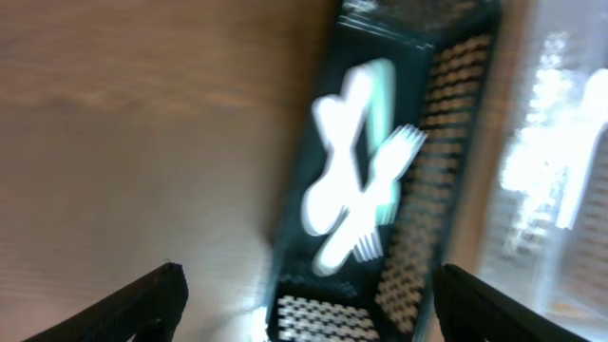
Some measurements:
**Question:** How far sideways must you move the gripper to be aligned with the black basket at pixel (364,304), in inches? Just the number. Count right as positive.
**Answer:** 2.3

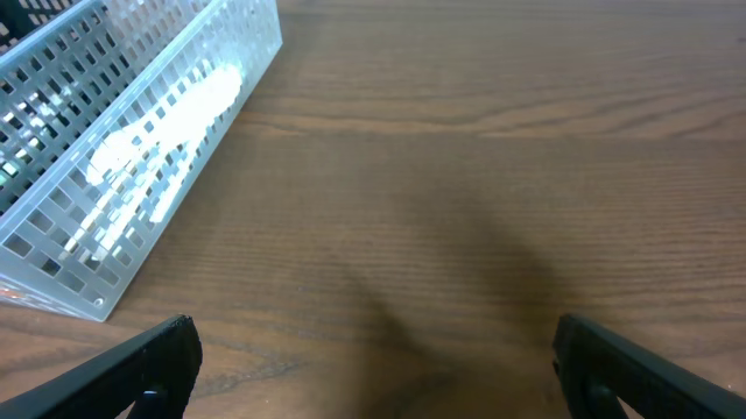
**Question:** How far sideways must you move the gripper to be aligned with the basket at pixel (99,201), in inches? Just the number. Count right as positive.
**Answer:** -5.8

